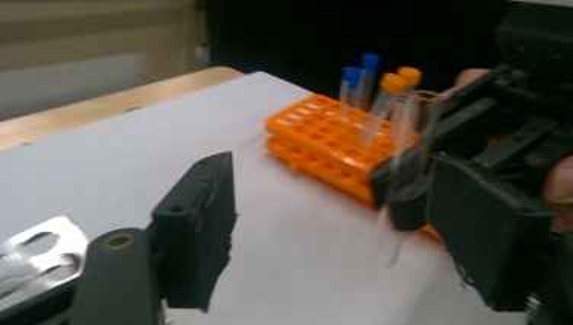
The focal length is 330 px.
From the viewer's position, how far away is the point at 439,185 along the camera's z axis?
0.099m

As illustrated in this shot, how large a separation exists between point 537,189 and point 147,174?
1.095 feet

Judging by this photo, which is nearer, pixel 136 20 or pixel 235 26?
pixel 235 26

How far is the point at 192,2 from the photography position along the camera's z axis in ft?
5.505

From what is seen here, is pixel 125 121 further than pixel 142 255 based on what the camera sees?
Yes

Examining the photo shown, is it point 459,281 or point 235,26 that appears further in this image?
point 235,26

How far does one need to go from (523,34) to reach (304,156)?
246 millimetres

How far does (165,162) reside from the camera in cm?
37.3

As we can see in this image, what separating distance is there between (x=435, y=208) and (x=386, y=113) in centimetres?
24.3

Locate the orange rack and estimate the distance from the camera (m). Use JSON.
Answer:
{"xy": [322, 141], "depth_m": 0.359}

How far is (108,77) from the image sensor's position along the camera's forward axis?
6.743 feet

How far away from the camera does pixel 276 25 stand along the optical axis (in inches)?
54.47

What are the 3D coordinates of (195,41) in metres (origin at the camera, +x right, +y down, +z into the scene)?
(-0.481, -0.640, 1.782)

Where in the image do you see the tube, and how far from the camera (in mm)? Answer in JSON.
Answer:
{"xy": [401, 171], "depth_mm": 162}

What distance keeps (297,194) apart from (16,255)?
240 mm

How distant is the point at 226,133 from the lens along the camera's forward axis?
441 millimetres

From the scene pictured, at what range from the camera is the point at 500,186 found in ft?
0.254

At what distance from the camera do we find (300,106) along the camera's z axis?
0.425 m

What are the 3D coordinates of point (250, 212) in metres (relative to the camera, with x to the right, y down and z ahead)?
(-0.035, 0.050, 0.325)
